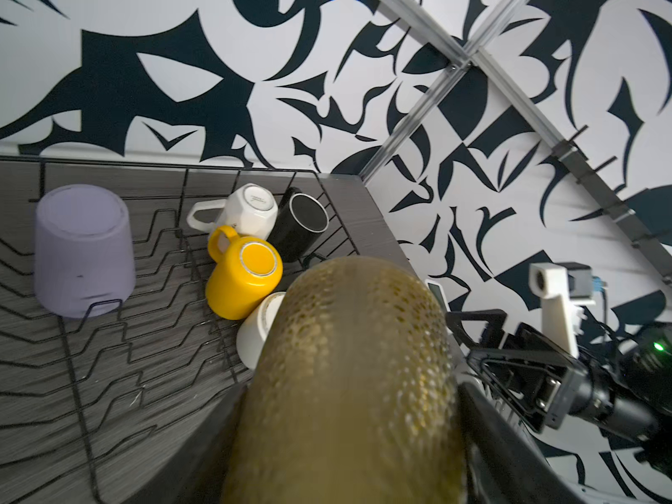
Quick check: how far is the spot at 502,240 from the spot at 367,18 (cm)? Round it. Digits only.
Answer:
57
how far away is the spot at 552,70 from the spot at 564,178
I need it in cm. Round it. Digits only.
Answer:
23
How much distance separates the camera from the spot at 537,116 (cm)? Round it. Digits only.
Answer:
60
How do the spot at 248,348 and the spot at 502,240 compare, which is closer to the camera?
Answer:
spot at 248,348
